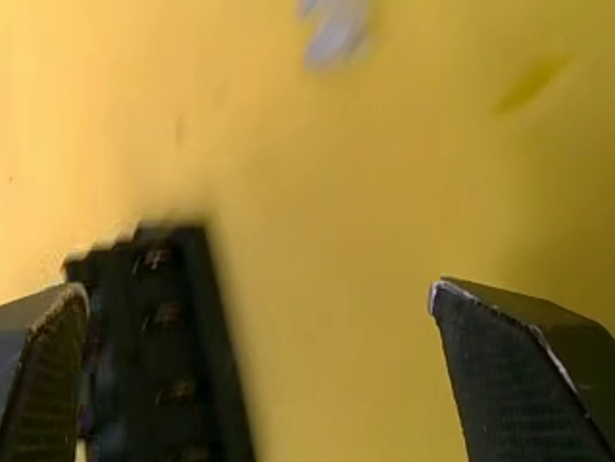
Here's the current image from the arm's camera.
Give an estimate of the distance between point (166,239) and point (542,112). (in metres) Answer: Best guess: 0.103 metres.
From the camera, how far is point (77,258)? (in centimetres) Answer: I'd estimate 18.7 centimetres.
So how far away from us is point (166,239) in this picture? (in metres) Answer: It's 0.181 metres away.
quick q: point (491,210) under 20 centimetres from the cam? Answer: Yes
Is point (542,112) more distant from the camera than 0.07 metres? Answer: Yes
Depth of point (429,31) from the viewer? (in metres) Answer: The depth is 0.120 metres.
